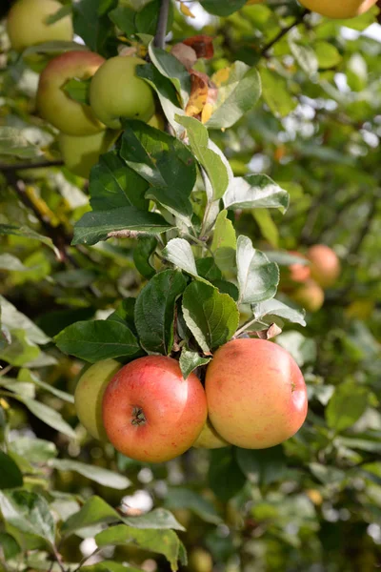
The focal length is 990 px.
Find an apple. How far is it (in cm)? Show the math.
Location: (255, 394)
Edges: (234, 339), (273, 445)
Apparent size = √((273 - 234)² + (445 - 339)²) = 113 px
Real size ≈ 7.7 cm
Distance from the camera = focal length · real size / apparent size = 990 · 7.7 / 113 = 67.5 cm
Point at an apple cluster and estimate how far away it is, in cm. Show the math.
Location: (190, 405)
Edges: (76, 411), (305, 392)
Apparent size = √((305 - 76)² + (411 - 392)²) = 230 px
Real size ≈ 15.9 cm
Distance from the camera = focal length · real size / apparent size = 990 · 15.9 / 230 = 68.4 cm
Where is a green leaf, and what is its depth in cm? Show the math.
Location: (117, 223)
Edges: (74, 229), (164, 219)
Apparent size = √((164 - 74)² + (229 - 219)²) = 91 px
Real size ≈ 6.4 cm
Distance from the camera = focal length · real size / apparent size = 990 · 6.4 / 91 = 69.6 cm
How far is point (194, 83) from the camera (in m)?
0.803
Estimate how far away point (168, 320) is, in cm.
71.3
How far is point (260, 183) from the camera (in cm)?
78.9
